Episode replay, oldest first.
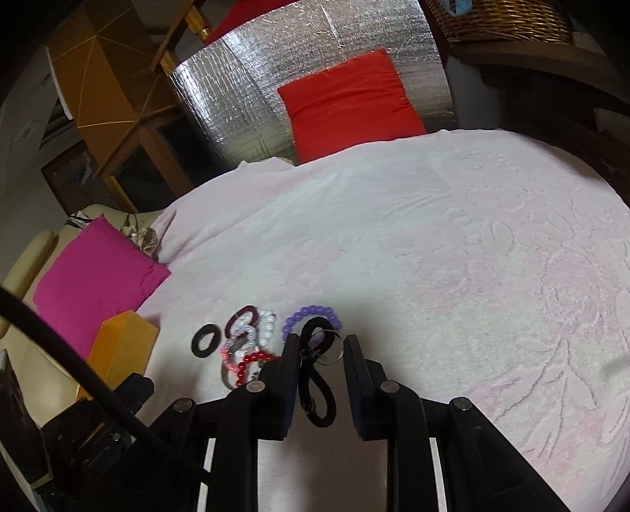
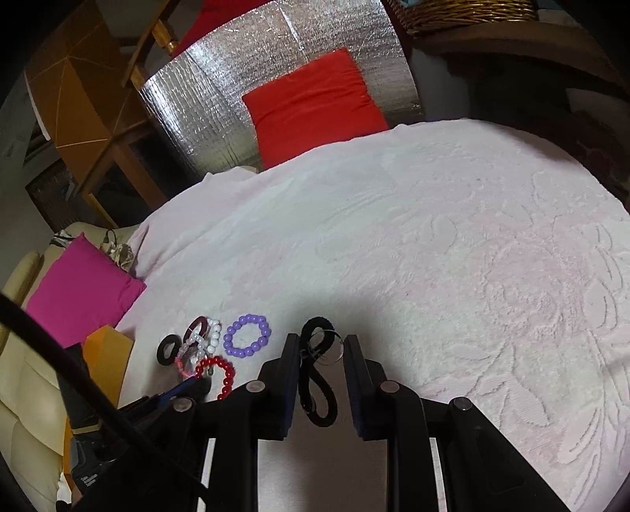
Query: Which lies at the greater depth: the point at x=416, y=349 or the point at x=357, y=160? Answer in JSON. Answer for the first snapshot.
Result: {"result": "point at x=357, y=160"}
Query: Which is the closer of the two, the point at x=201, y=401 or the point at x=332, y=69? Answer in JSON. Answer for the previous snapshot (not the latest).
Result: {"result": "point at x=201, y=401"}
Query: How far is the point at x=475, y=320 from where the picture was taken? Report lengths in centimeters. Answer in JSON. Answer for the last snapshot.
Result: {"result_cm": 15.7}
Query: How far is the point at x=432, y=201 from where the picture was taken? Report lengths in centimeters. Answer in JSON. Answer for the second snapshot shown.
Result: {"result_cm": 26.2}
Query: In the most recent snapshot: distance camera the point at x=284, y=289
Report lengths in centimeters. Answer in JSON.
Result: {"result_cm": 26.4}
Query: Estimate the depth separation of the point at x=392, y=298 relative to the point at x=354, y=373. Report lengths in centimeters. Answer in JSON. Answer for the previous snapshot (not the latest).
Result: {"result_cm": 12.6}
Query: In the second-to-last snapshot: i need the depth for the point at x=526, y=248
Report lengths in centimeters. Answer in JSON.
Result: {"result_cm": 18.4}
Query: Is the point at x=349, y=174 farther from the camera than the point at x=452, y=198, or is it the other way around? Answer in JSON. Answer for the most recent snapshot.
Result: {"result": "point at x=349, y=174"}
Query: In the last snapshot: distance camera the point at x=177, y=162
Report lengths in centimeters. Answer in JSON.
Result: {"result_cm": 86.1}
